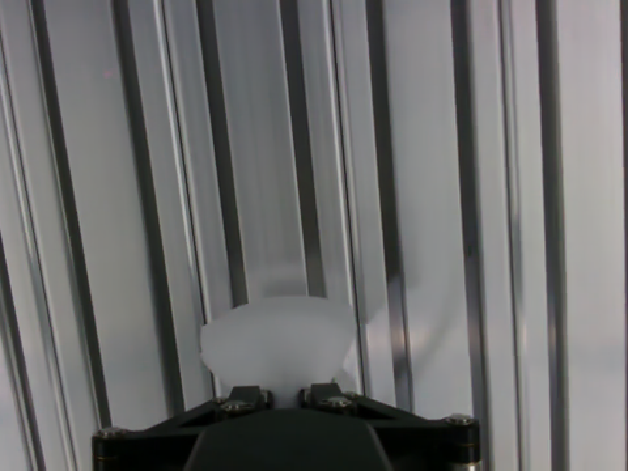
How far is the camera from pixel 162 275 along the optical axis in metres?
0.300

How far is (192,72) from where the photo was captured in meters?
0.284

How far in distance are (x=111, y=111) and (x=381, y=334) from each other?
0.176 m

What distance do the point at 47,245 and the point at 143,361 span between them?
0.253 ft

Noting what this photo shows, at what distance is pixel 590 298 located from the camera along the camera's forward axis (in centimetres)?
30.9

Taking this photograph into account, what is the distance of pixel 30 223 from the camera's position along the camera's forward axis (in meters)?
0.293

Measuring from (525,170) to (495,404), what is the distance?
124mm

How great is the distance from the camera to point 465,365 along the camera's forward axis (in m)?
0.313

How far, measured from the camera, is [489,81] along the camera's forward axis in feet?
0.950

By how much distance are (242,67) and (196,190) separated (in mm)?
64

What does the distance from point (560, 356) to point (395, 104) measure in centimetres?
15.7

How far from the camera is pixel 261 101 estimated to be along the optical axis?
0.288 meters

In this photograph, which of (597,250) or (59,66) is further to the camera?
(597,250)

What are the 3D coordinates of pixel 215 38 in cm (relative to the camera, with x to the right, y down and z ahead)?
(-4.7, -9.4, 28.2)

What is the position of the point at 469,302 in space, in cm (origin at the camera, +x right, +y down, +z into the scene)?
(8.0, 3.5, 30.8)

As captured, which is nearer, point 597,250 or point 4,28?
point 4,28

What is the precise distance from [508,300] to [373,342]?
0.072 metres

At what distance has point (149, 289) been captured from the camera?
301 mm

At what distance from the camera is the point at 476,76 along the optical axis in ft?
0.947

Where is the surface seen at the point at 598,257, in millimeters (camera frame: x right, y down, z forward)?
(144, 11, 306)
